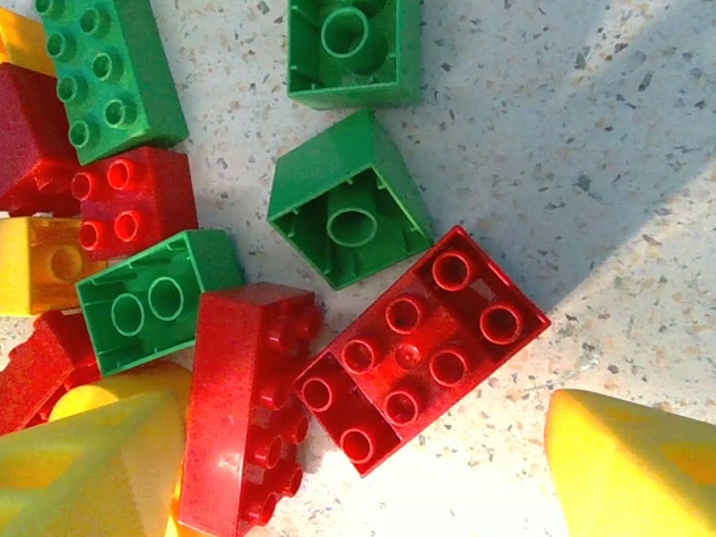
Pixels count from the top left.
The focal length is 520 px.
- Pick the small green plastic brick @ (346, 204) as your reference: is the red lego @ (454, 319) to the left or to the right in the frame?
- right
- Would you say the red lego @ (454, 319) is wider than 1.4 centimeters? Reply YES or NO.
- YES
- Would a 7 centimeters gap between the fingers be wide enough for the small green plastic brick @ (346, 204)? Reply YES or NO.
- YES
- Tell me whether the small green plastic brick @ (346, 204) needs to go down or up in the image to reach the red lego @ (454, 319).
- down
